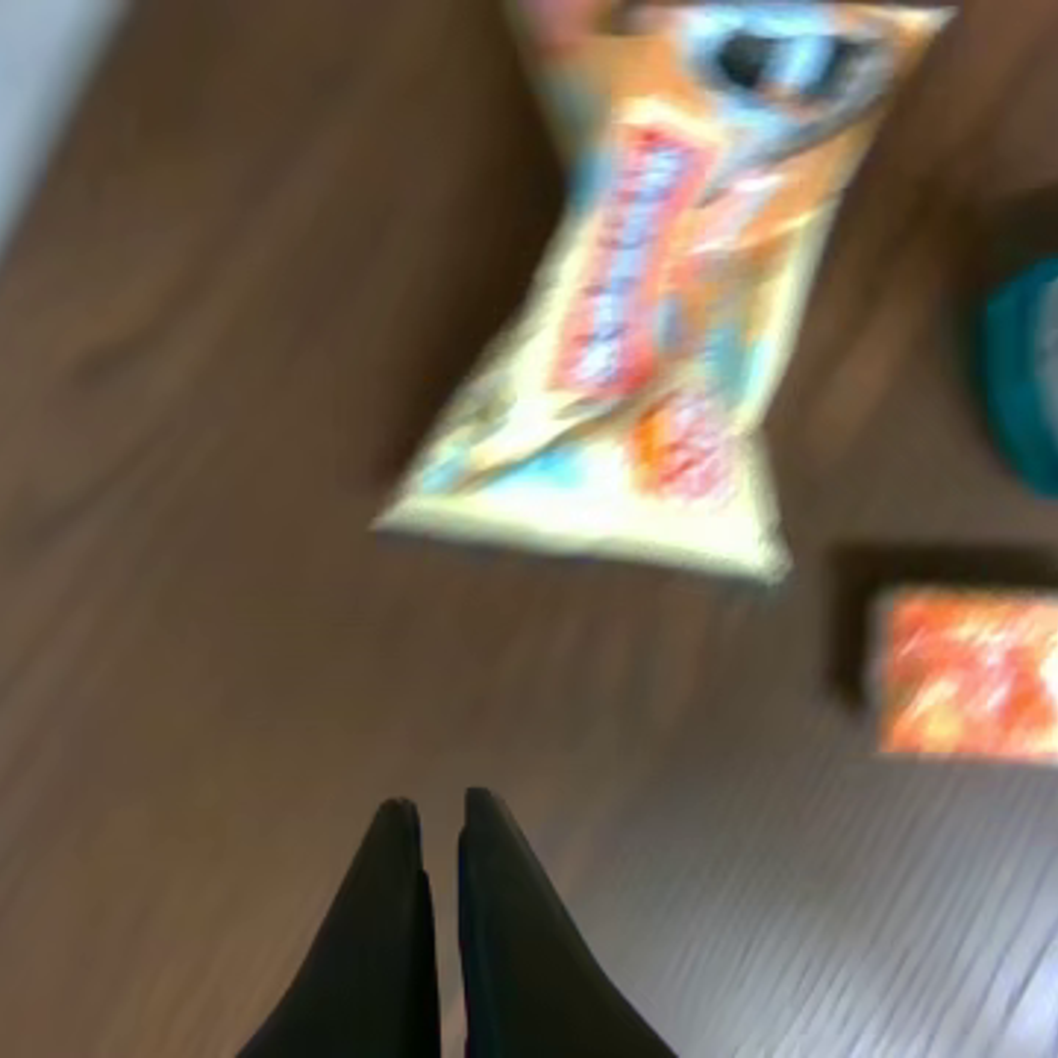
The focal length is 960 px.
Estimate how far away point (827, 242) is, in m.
0.343
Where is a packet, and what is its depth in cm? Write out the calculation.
Position in the image: (1006, 671)
Edge pixels: (1003, 759), (1011, 595)
Span in the image = √((1011 - 1003)² + (759 - 595)²) = 164 px
Actual span ≈ 5.3 cm
Depth = focal length · actual span / span in the image = 960 · 5.3 / 164 = 31.0 cm
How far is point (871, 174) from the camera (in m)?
0.340
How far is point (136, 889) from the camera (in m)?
0.404
